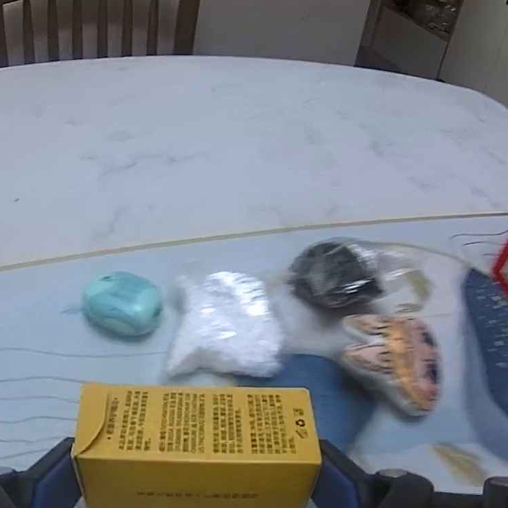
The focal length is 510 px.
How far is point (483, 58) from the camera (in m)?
1.965
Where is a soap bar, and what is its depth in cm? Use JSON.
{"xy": [121, 303], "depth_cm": 23.5}
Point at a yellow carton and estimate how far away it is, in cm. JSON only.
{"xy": [151, 450], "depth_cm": 13.7}
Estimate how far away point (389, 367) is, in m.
0.221
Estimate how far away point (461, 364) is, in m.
0.260
